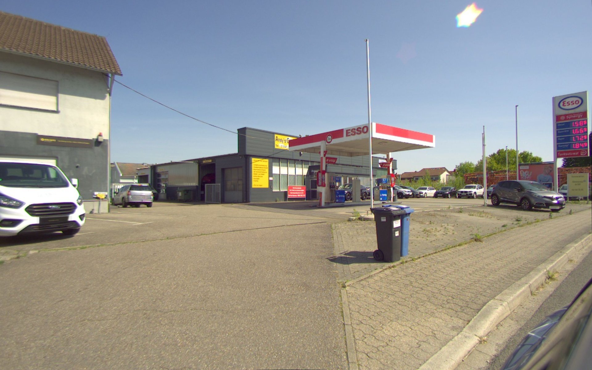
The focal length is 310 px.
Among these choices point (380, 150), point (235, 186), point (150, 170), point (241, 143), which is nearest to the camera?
point (380, 150)

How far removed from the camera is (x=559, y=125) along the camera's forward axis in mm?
20857

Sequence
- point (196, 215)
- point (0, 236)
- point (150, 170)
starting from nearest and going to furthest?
1. point (0, 236)
2. point (196, 215)
3. point (150, 170)

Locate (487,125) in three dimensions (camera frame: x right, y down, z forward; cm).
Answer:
(1179, -324, 1853)

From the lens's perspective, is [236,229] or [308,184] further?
[308,184]

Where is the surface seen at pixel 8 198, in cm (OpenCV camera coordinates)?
(-637, 37, 688)

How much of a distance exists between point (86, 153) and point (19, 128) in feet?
8.08

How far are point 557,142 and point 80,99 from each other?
94.1 feet

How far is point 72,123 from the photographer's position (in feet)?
45.4

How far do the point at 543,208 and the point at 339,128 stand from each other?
11882mm

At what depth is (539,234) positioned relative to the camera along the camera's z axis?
8308 mm

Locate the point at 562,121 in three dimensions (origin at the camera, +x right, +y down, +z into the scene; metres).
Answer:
(18.28, -3.93, 20.68)

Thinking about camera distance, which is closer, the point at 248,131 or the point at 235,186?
the point at 248,131

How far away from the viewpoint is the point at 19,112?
41.8 feet

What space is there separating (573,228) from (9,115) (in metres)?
21.0

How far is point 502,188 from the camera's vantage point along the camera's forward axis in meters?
18.6

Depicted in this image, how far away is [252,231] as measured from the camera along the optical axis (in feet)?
29.1

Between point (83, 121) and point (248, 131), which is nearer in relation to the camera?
point (83, 121)

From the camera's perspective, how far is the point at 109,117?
1492 cm

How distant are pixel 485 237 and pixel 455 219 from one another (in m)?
3.22

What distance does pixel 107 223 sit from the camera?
10.8m

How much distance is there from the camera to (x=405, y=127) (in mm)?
19285

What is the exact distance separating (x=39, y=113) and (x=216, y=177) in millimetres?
16587
